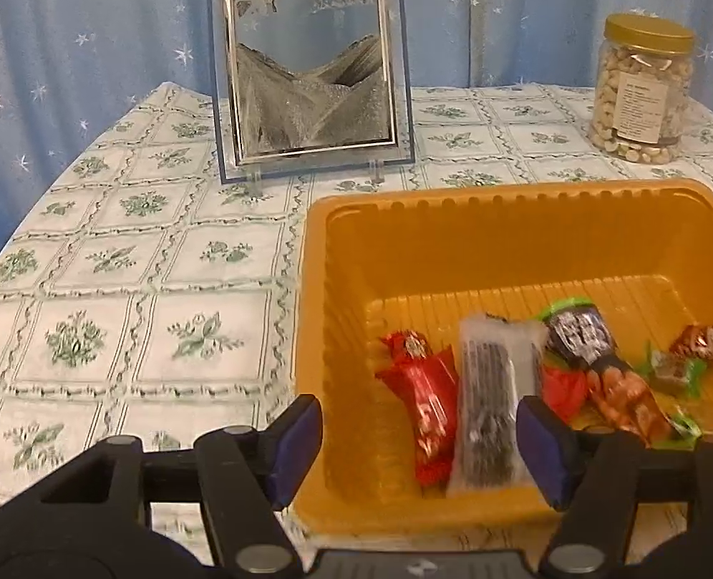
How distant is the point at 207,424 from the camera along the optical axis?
281 mm

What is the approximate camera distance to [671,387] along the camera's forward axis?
259 millimetres

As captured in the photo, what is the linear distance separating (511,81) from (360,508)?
69.0 centimetres

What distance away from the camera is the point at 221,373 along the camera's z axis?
0.308 metres

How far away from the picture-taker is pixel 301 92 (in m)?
0.443

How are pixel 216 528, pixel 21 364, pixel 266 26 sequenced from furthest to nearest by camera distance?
pixel 266 26
pixel 21 364
pixel 216 528

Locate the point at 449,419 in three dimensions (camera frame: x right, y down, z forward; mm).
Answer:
(42, 60, 240)

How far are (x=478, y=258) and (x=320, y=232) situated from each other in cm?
10.5

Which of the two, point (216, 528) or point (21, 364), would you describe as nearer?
point (216, 528)

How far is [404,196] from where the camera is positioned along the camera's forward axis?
0.323 m

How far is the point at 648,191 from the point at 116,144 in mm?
553

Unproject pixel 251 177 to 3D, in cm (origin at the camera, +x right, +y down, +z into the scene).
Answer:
(-9.4, -9.7, 45.9)

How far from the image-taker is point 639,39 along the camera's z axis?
1.341 ft

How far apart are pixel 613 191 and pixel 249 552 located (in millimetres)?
323

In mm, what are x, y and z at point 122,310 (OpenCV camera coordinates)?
(-165, 15, 352)

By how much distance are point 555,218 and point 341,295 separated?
0.475ft

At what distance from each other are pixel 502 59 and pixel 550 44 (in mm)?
89

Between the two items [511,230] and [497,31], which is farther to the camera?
[497,31]

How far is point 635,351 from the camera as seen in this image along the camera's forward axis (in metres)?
0.292

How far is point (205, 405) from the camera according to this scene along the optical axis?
11.43 inches

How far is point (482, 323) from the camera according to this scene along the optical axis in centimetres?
23.8

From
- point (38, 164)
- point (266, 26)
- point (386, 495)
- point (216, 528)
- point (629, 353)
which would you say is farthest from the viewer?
point (38, 164)

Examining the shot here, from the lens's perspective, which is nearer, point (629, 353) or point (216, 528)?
point (216, 528)
